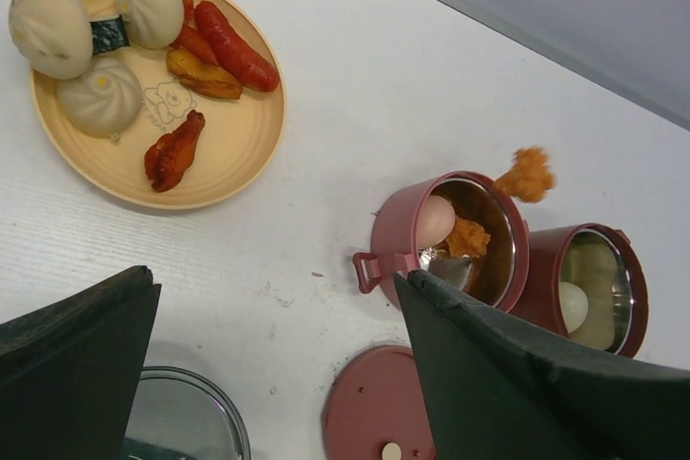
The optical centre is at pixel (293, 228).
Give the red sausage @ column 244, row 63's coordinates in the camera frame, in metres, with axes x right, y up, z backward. -0.041, 0.140, -0.364
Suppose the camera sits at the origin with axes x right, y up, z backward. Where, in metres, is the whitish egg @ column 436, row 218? 0.139, 0.010, -0.415
